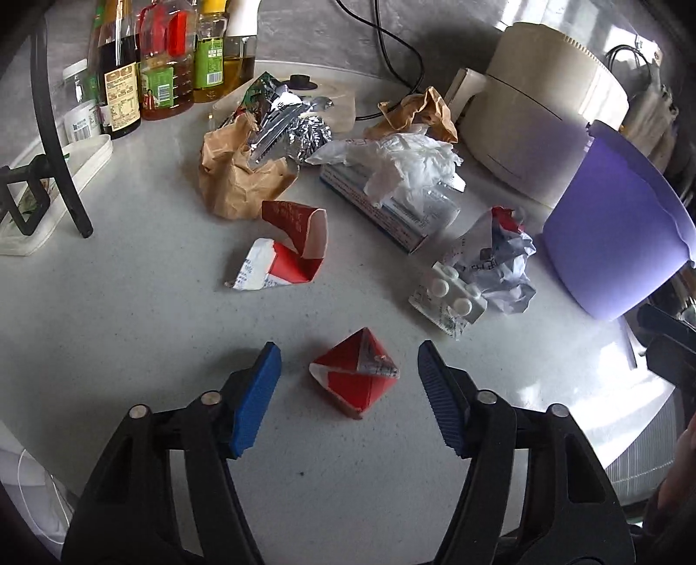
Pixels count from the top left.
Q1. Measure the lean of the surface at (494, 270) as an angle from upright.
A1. Approximately 41 deg

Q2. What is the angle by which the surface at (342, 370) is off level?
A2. Approximately 20 deg

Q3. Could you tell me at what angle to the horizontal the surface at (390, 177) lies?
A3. Approximately 61 deg

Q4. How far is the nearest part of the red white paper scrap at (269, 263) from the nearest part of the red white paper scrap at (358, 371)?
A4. Approximately 4 centimetres

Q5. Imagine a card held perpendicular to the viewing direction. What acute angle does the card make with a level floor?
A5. Approximately 37 deg

